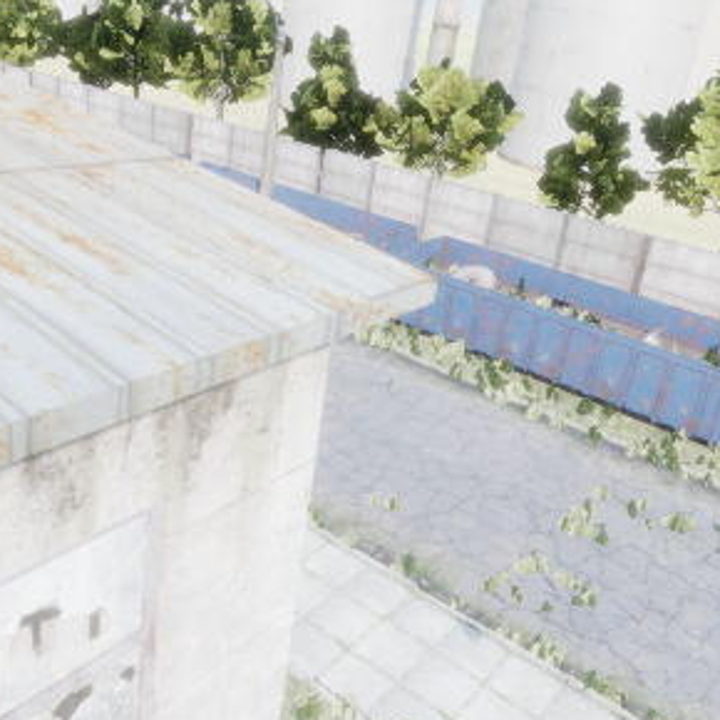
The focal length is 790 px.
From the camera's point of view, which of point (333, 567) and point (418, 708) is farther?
point (333, 567)

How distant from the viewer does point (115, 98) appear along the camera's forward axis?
43.2m

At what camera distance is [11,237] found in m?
4.58

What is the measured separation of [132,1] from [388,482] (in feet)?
121

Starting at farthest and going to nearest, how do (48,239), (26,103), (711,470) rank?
(711,470) > (26,103) > (48,239)

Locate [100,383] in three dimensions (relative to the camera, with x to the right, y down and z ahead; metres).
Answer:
(-1.15, 0.10, 3.46)

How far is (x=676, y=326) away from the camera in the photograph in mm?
25845

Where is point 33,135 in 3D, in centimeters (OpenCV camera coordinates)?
(-271, -187, 640)

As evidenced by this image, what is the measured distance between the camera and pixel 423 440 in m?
20.2

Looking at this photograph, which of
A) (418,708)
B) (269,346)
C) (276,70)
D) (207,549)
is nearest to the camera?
(269,346)

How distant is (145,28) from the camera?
4388 centimetres

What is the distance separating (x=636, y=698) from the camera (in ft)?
44.0

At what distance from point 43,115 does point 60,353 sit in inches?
169

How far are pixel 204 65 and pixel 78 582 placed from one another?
41614 mm

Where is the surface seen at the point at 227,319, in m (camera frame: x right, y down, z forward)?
(-0.73, -0.23, 4.29)

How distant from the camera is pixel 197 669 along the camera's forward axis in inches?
221

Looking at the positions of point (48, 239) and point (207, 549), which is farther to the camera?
point (207, 549)

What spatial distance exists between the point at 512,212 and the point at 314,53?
1890cm

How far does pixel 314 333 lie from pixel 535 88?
60.4 m

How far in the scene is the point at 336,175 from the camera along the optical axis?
35.6 metres

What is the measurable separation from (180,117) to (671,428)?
95.6 feet

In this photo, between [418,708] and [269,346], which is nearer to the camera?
[269,346]

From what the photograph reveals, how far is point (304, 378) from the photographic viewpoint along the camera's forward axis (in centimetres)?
539
